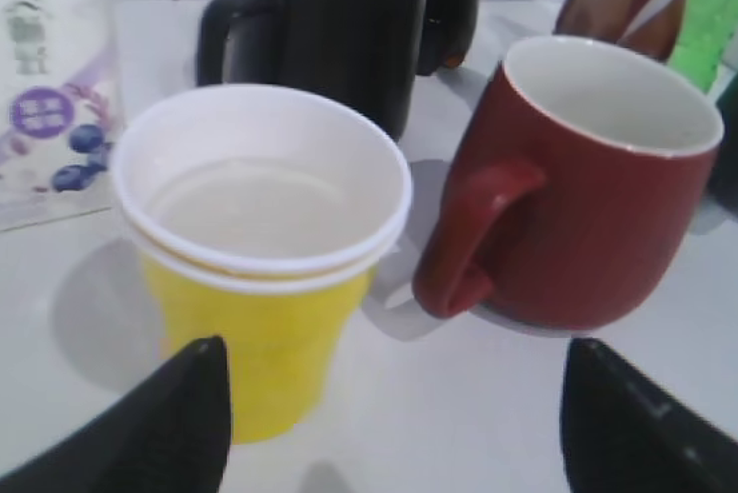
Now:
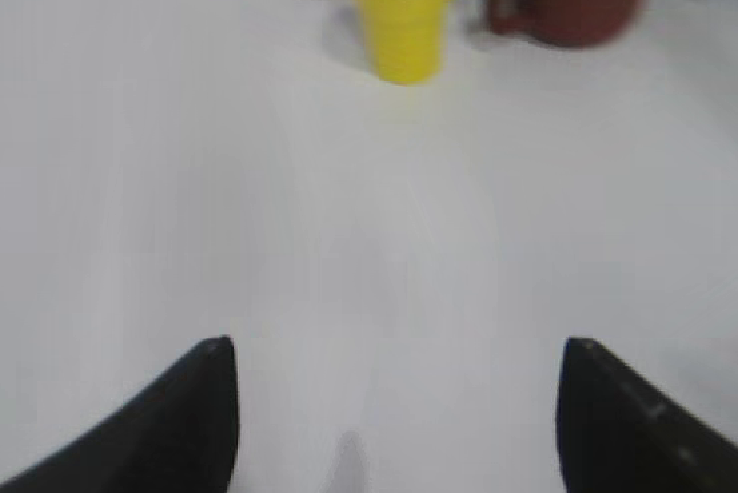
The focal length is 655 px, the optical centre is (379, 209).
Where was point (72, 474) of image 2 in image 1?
on the gripper
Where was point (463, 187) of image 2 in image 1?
out of view
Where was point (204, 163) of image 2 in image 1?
out of view
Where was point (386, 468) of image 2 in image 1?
out of view
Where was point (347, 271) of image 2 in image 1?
out of view
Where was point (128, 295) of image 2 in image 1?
out of view
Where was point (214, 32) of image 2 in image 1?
out of view
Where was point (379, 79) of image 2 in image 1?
hidden
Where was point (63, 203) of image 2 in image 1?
out of view
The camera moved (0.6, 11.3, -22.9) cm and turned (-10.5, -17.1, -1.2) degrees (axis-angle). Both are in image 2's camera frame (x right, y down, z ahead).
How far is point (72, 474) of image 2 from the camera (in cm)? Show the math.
Same point in image 1: it moves with the camera, so can't triangulate
Estimated depth ≈ 7.3 cm
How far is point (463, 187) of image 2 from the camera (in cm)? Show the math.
Same point in image 1: out of view, so can't triangulate
Estimated depth ≈ 37.4 cm
